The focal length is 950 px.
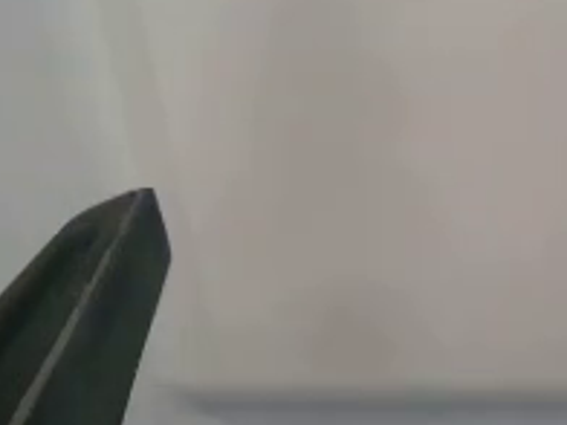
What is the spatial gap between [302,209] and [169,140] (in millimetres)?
116

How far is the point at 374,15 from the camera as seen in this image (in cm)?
65.5

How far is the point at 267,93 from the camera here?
70.4 centimetres

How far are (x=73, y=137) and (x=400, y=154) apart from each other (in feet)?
0.779

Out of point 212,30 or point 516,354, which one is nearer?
point 212,30

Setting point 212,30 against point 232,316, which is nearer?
point 212,30

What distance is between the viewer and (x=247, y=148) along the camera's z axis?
738mm

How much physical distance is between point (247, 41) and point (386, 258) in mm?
224

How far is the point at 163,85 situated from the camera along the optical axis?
2.333 ft

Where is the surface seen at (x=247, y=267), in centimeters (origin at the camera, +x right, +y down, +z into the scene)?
(-2.8, 4.8, 81.7)

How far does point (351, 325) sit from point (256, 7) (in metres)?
0.318

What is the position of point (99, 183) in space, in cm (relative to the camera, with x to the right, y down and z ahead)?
(-13.4, -2.0, 74.5)

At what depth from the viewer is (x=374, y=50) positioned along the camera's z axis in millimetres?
671

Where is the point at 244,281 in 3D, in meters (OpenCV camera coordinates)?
(-0.031, 0.061, 0.831)

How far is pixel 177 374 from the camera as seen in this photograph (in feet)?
3.060

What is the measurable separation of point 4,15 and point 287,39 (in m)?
0.180

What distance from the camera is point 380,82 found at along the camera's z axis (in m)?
0.687

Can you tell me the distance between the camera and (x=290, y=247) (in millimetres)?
797

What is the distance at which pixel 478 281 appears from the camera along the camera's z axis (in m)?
0.804

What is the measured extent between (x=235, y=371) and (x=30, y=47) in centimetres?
39.0
